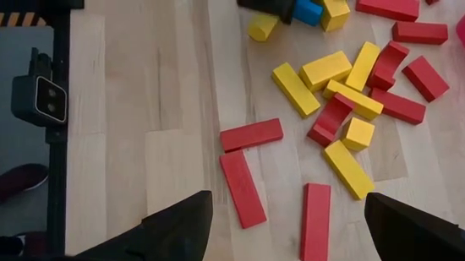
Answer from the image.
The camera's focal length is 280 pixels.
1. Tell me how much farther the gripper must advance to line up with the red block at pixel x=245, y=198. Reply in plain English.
The approach-axis offset between the TCP and the red block at pixel x=245, y=198 is 18.6 cm.
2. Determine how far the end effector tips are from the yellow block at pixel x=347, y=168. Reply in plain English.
The gap between the jaw tips and the yellow block at pixel x=347, y=168 is about 24.3 cm.
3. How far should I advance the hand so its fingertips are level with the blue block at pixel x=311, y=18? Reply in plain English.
The blue block at pixel x=311, y=18 lies ahead of the gripper tips, along the gripper axis, by 32.7 cm.
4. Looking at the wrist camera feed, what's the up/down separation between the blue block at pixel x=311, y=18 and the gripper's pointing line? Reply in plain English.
In the wrist camera image, the vertical offset of the blue block at pixel x=311, y=18 from the gripper's pointing line is 9.9 cm up.
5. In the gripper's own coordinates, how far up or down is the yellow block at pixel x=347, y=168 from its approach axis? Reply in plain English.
For the arm to point straight at the yellow block at pixel x=347, y=168, its up/down shift in the end effector's frame is 7.9 cm down.
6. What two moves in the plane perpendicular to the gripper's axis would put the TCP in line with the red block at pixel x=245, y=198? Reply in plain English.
To center the red block at pixel x=245, y=198 on the tool axis, the gripper moves 3.5 cm left and 10.5 cm down.
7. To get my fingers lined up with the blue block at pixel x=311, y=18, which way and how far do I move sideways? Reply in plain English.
The left/right displacement of the blue block at pixel x=311, y=18 relative to the tool tip is 5.2 cm right.
